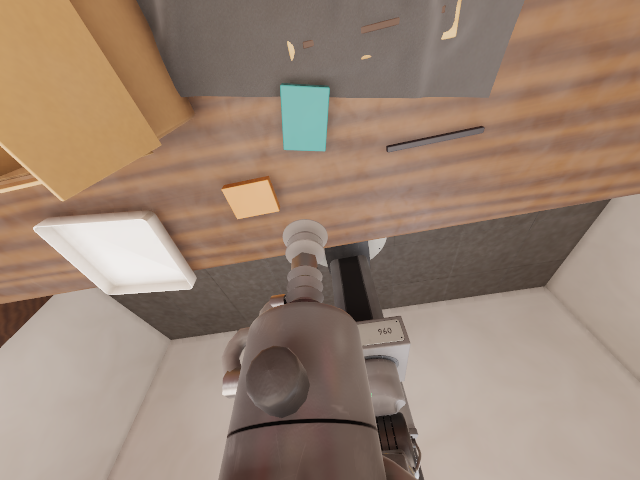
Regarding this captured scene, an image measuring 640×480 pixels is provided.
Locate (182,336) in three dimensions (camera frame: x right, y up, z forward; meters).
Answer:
(-1.365, -0.958, 2.228)

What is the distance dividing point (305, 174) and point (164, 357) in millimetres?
2567

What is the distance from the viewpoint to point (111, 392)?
165.7 centimetres

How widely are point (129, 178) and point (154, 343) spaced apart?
7.571ft

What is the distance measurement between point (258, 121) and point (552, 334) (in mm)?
2419

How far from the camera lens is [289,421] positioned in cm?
4.8

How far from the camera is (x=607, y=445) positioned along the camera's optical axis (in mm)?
1231

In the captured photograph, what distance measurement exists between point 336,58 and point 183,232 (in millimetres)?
439

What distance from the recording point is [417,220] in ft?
1.646

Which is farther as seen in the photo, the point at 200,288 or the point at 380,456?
the point at 200,288

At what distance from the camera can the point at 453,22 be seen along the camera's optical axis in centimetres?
28.6

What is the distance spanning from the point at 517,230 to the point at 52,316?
305.1cm

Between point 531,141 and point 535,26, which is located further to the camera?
point 531,141

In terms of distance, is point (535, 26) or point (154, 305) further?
point (154, 305)

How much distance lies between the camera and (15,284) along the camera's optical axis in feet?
1.897

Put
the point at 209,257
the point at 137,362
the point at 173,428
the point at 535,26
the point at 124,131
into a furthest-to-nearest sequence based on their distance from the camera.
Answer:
the point at 137,362, the point at 173,428, the point at 209,257, the point at 535,26, the point at 124,131

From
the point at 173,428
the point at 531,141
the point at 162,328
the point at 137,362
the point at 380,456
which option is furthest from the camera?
the point at 162,328

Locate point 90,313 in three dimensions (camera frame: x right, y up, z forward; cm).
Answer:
(-164.9, -52.8, 161.3)

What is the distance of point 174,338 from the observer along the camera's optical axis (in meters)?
2.247

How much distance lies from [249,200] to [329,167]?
164mm

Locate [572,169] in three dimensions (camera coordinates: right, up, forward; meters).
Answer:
(0.492, 0.137, 0.437)

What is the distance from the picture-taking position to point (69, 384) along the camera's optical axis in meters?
1.431

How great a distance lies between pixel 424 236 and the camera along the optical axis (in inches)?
59.13
